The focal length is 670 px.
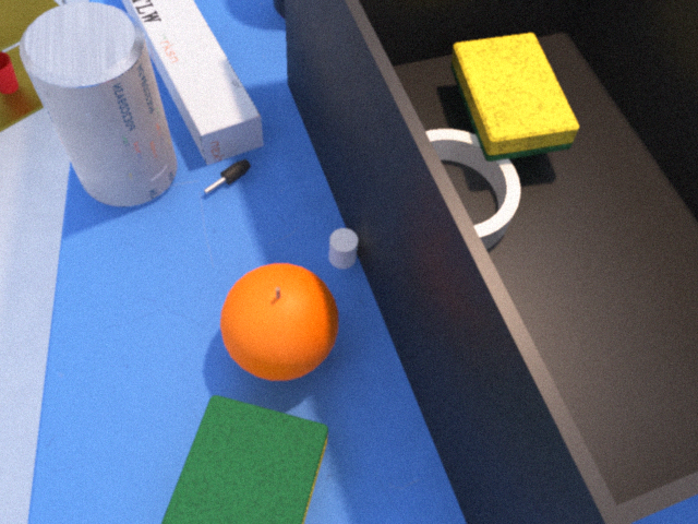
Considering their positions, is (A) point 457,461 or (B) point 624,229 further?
(B) point 624,229

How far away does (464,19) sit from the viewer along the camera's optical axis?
1.734 feet

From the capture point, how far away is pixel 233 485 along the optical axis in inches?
13.93

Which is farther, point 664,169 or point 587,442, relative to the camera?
point 664,169

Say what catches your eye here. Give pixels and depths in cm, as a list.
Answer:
- sponge (513, 97): 47.2 cm
- plug (230, 175): 47.6 cm
- can (101, 100): 37.9 cm
- cap (343, 248): 43.7 cm

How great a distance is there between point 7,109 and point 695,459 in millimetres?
1749

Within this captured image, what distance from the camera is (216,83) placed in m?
0.486

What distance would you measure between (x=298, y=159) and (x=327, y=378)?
0.171 m

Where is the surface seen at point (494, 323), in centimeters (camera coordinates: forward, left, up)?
(26.3, -5.8, -2.4)

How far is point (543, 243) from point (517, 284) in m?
0.041

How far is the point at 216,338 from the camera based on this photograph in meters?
0.425

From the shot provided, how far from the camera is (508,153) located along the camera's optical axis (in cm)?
46.9

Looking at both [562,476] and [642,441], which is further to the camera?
[642,441]

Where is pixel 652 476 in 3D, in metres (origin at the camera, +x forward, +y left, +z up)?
(0.393, -0.182, -0.129)

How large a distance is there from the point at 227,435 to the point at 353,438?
0.077 m

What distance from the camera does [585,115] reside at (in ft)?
1.755

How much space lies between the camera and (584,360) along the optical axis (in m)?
0.428

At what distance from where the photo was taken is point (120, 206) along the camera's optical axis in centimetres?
46.4
